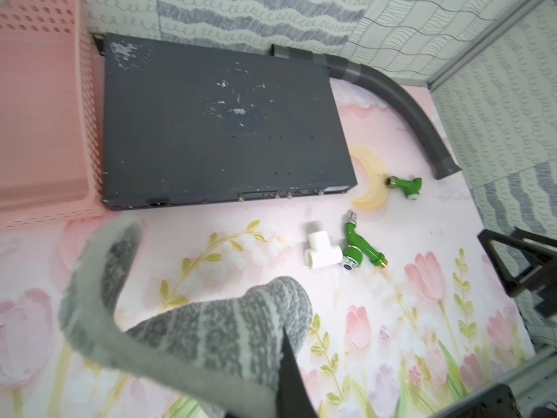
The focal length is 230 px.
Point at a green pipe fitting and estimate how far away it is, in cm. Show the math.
Pixel: (410, 186)
Edge pixels: (387, 187), (420, 189)
Size in the image = √((420 - 387)² + (189 - 187)²) = 33 px
Real size ≈ 8.1 cm
Distance = focal length · real size / size in the image = 230 · 8.1 / 33 = 56.5 cm
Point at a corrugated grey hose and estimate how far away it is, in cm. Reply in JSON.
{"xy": [359, 74], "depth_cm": 59.1}
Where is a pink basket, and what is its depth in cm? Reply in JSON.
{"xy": [20, 151], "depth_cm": 35.2}
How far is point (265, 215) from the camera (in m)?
0.444
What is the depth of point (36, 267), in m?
0.320
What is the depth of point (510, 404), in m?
0.473
